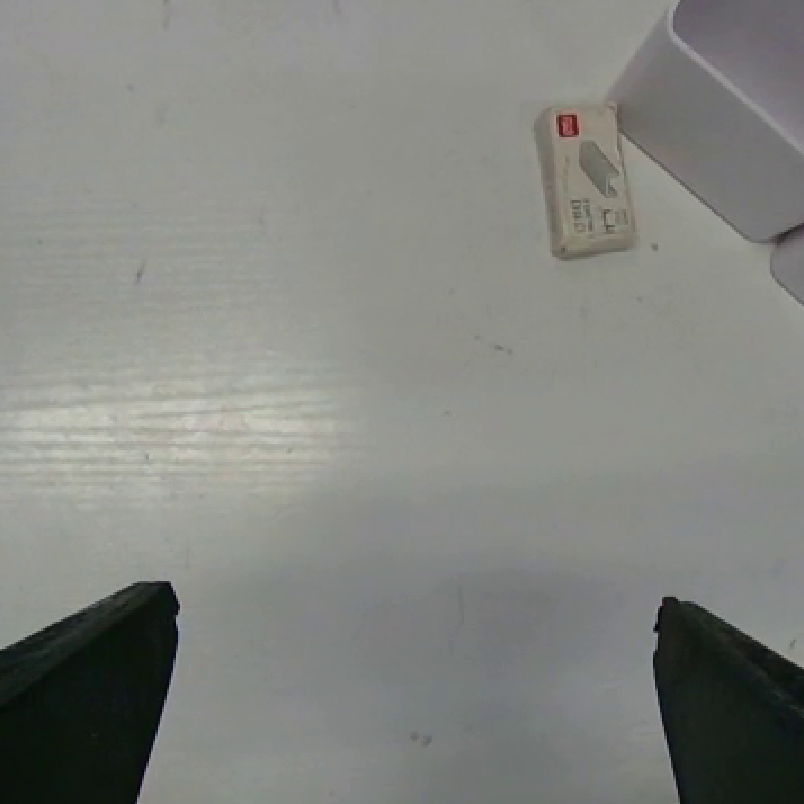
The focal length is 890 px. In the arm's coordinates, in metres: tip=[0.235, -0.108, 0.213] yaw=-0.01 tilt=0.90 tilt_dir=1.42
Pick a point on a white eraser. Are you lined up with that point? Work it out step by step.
White eraser: pixel (577, 138)
Spot straight below the gripper: (343, 558)
Offset right in the image ≈ 0.088 m
Offset up in the image ≈ 0.165 m
Image right, in the arm's axes = (cos(yaw), sin(yaw)) = (cos(-0.01), sin(-0.01)) = (1.000, -0.010)
Image up, in the arm's axes = (-sin(yaw), cos(yaw)) = (0.010, 1.000)
Move = offset right × image right + offset up × image up = 0.088 × (1.000, -0.010) + 0.165 × (0.010, 1.000) = (0.090, 0.164) m
Target = tip + move = (0.235, -0.108) + (0.090, 0.164) = (0.325, 0.056) m
Length of the move = √(0.090² + 0.164²) = 0.187 m
Lined up (within 0.02 m)? 0.187 ≥ 0.02, so no
